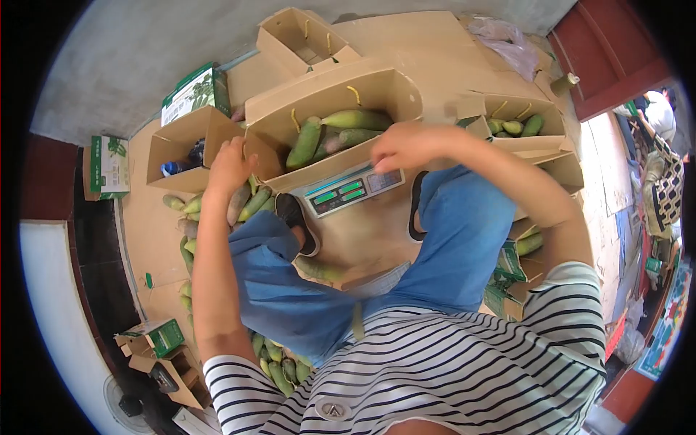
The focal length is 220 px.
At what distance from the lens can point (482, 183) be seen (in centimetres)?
30.3

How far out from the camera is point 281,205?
729 mm

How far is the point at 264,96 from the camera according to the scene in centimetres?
43.6

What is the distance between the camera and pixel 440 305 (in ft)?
1.284

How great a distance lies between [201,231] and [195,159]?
0.731 meters

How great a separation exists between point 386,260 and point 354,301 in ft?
1.077

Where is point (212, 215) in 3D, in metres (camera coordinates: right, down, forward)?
(-0.206, 0.005, 0.260)

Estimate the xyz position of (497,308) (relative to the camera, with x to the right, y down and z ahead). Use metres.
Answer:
(0.471, 0.329, 0.608)

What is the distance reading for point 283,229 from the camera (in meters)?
0.582

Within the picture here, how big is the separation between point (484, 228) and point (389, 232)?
47.3cm

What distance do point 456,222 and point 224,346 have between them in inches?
15.61

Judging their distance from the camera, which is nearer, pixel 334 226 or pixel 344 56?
pixel 344 56

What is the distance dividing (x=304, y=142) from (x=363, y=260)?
0.443m

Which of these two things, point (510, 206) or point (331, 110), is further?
point (331, 110)

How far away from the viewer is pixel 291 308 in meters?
0.344

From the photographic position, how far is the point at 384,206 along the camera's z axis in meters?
0.764

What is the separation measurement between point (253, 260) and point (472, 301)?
1.380ft

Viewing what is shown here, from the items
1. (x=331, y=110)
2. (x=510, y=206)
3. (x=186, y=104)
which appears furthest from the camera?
(x=186, y=104)

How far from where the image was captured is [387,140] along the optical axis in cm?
28.9

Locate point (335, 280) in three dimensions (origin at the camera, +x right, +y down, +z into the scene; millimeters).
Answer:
(-88, 238, 756)

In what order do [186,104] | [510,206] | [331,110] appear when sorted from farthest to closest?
1. [186,104]
2. [331,110]
3. [510,206]

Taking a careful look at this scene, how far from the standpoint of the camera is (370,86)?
473mm
